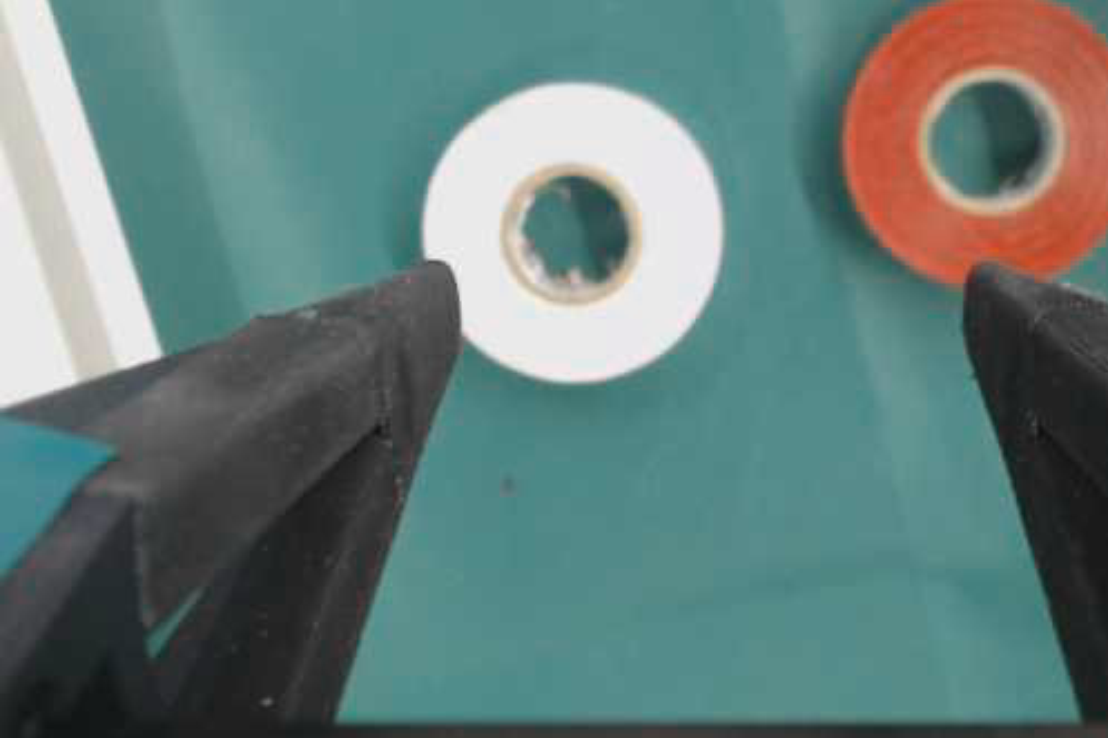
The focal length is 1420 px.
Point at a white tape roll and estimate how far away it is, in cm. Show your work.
Position in the image: (547, 326)
Edge pixels: (512, 96), (642, 365)
Size in pixels = √((642 − 512)² + (365 − 96)²) = 299 px
Physical size ≈ 7.7 cm
Distance = focal length × physical size ÷ size in pixels = 1420 × 7.7 ÷ 299 = 36.6 cm
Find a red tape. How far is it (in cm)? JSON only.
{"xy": [1022, 41], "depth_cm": 35.8}
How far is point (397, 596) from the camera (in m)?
0.398
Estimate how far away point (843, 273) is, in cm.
38.4
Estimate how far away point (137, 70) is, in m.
0.384
